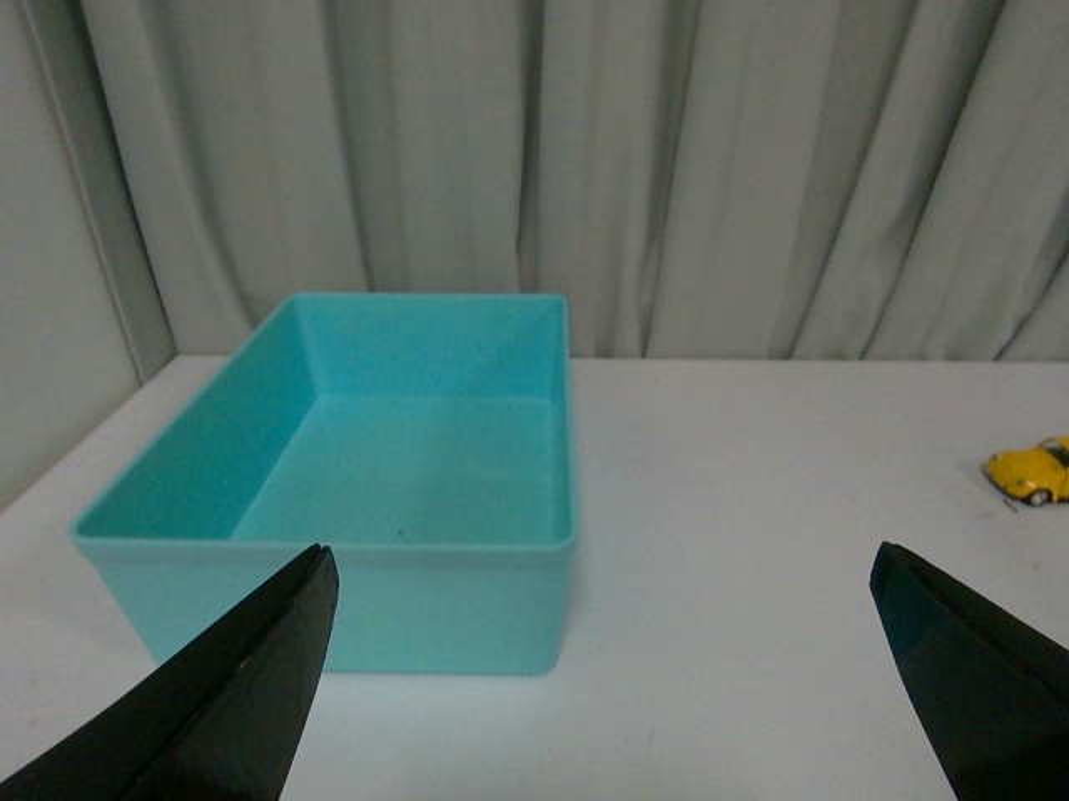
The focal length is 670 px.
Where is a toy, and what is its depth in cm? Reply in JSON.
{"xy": [1036, 471], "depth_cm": 50.1}
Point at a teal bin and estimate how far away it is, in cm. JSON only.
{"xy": [359, 478], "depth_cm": 52.3}
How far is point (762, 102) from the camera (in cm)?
53.8
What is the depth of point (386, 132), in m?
0.552
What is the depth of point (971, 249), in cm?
59.9
